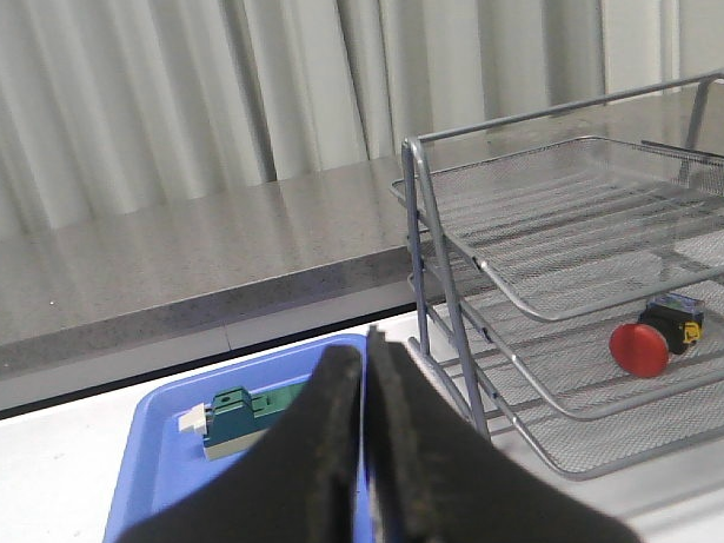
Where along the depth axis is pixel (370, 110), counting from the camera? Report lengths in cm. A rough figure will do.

approximately 127 centimeters

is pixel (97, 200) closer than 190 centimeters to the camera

yes

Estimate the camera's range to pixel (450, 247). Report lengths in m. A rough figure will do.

approximately 0.46 meters

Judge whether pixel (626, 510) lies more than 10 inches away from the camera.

yes

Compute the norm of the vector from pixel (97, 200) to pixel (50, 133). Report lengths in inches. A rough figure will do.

approximately 6 inches

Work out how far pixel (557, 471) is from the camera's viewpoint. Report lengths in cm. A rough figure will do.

approximately 41 centimeters

